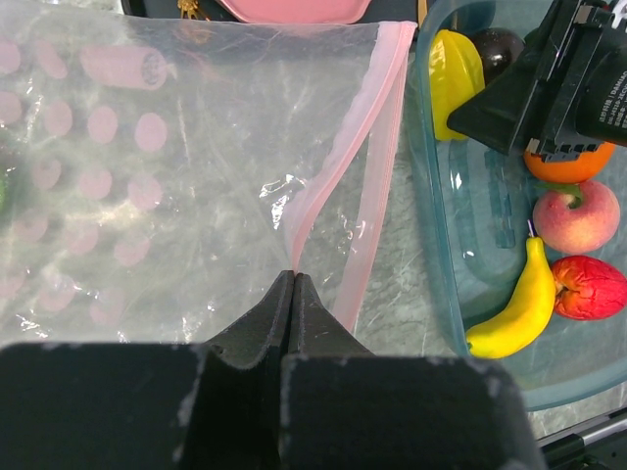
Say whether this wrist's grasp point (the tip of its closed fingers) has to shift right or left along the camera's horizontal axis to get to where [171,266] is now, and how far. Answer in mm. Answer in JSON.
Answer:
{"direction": "left", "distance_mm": 108}

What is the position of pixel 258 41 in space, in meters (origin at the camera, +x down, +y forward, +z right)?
(-0.170, 0.330, -0.047)

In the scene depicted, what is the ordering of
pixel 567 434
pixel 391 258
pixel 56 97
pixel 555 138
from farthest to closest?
1. pixel 567 434
2. pixel 391 258
3. pixel 56 97
4. pixel 555 138

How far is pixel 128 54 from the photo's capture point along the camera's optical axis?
30.2 centimetres

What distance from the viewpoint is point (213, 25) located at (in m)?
0.32

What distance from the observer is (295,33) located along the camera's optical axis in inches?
13.02

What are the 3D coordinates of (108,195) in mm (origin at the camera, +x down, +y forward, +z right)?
(-33, 297, -159)

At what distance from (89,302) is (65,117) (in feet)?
0.47

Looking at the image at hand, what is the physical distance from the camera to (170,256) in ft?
1.02

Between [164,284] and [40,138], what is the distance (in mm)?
142

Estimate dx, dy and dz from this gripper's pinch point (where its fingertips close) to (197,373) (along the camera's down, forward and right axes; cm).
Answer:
(-0.5, -11.4, -0.5)

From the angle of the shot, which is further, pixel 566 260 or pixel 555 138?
pixel 566 260

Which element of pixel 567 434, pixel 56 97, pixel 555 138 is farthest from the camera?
pixel 567 434

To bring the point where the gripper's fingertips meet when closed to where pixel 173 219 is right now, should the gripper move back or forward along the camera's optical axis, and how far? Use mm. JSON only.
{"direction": "forward", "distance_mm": 162}

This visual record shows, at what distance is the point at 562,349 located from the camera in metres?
0.43

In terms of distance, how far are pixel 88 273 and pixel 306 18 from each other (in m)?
0.28

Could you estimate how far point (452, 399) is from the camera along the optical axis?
3.1 centimetres

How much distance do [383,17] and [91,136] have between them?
28.4 centimetres

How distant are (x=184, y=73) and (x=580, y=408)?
0.55 metres

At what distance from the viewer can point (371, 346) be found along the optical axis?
361 mm

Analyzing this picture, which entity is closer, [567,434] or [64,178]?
[64,178]

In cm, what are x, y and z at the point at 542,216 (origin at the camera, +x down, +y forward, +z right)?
(-2.1, 38.1, 23.1)

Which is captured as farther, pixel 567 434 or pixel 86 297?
pixel 567 434

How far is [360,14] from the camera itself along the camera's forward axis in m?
0.33

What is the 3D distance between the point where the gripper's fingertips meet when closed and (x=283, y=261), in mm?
189

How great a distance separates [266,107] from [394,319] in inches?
9.01

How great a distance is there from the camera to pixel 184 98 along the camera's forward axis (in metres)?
0.31
